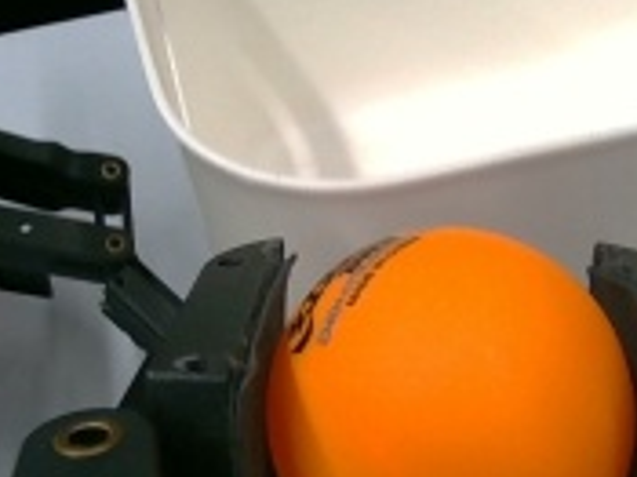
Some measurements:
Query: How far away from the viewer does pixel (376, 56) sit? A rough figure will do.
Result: 33 centimeters or so.
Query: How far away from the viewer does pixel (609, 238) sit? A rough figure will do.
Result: 16 centimeters or so.
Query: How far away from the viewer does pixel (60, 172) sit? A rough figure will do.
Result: 22 centimeters or so.
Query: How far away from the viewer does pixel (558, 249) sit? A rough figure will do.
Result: 15 centimeters or so.
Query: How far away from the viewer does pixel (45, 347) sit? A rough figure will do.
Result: 29 centimeters or so.
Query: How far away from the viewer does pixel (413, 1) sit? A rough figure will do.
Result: 32 centimeters or so.
